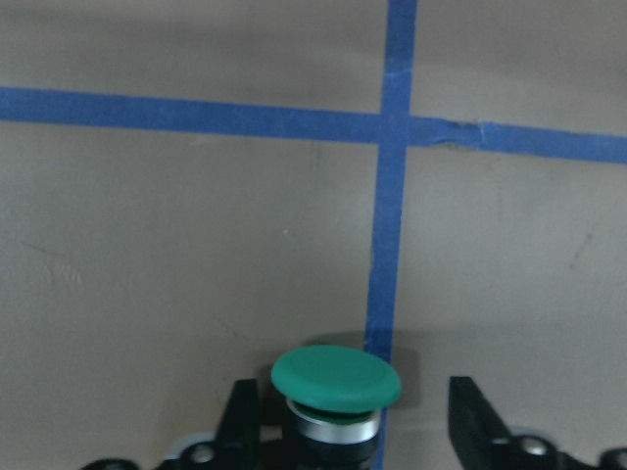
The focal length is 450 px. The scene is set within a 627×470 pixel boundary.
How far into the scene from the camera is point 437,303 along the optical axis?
0.533ft

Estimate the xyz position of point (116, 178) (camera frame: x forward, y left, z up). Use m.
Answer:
(0.143, 0.063, 0.018)

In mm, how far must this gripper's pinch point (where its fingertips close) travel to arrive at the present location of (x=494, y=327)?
58

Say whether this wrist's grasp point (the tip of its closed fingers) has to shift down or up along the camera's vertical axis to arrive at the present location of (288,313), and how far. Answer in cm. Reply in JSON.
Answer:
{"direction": "up", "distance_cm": 3.1}

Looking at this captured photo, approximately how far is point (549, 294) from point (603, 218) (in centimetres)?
3.5

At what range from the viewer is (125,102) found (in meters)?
0.14

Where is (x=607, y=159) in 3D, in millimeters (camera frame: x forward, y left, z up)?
(168, -108, 29)

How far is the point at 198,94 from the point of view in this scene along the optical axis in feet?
0.47

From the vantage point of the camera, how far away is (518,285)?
0.17m

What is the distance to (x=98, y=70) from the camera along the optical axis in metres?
0.14

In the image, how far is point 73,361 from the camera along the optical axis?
0.14 meters

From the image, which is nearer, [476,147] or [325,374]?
[325,374]

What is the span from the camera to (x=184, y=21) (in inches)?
5.57

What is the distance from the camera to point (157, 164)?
0.14 m

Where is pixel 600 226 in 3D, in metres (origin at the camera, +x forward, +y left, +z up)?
(0.170, -0.106, 0.004)

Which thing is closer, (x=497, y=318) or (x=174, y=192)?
(x=174, y=192)

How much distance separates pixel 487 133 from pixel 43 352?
0.17 m

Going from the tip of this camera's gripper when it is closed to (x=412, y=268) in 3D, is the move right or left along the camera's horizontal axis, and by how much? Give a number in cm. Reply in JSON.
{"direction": "right", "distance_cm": 2.2}

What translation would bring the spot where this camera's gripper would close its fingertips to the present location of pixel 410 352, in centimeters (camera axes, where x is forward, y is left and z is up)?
(0.2, -2.1, 1.6)

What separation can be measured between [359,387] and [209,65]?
108 mm

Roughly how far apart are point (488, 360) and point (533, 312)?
25 millimetres

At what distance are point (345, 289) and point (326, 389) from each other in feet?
0.13

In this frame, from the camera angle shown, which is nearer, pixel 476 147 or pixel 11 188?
pixel 11 188

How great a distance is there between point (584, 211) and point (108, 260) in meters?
0.17

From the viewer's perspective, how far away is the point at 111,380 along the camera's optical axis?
0.485ft
